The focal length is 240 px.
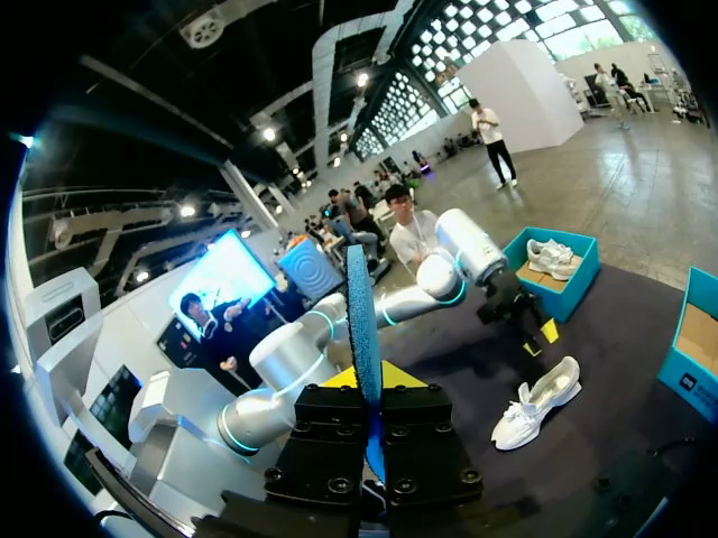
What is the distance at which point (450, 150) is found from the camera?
6648 mm

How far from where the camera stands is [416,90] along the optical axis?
18.435ft

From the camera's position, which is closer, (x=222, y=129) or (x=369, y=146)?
(x=222, y=129)

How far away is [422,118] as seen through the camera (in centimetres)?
624.0

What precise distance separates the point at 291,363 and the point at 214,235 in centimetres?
691.4

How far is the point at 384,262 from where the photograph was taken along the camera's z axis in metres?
3.905

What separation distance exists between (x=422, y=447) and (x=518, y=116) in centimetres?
653.7

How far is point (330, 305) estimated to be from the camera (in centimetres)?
61.2

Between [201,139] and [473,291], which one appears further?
[201,139]

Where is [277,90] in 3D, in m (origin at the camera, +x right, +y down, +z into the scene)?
(-2.240, -4.272, 3.842)

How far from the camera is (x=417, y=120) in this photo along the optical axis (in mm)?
6311

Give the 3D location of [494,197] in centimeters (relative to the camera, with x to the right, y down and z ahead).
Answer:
(211.9, -138.4, 366.2)

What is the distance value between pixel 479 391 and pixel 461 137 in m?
7.844

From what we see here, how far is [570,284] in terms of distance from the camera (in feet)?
1.748

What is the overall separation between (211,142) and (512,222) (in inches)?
244.09

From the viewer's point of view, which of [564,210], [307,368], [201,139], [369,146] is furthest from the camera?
[369,146]

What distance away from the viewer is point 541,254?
0.754m

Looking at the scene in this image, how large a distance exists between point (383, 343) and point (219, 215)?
675.5 cm

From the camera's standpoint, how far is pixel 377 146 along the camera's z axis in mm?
6799

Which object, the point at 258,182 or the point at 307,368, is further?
the point at 258,182

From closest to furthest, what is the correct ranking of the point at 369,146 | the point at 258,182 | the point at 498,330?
the point at 498,330, the point at 258,182, the point at 369,146

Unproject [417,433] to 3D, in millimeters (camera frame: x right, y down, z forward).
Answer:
(15, 57, 70)

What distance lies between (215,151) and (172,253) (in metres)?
2.733
